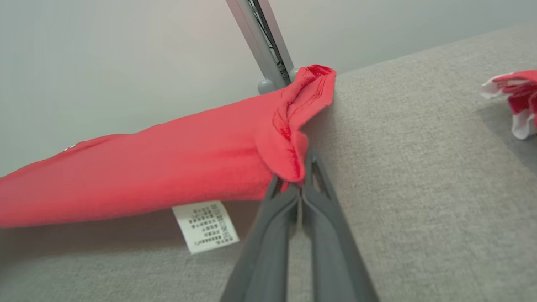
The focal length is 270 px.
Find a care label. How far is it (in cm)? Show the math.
Pixel: (205, 226)
Edge pixels: (181, 232), (229, 216)
Size in the image = sqrt((229 - 181)^2 + (232 - 216)^2) = 51 px
Real size: about 2.5 cm
Depth = focal length * real size / size in the image = 270 * 2.5 / 51 = 13.2 cm
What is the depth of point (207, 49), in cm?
56.1
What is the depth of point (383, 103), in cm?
22.2
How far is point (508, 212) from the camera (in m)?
0.13
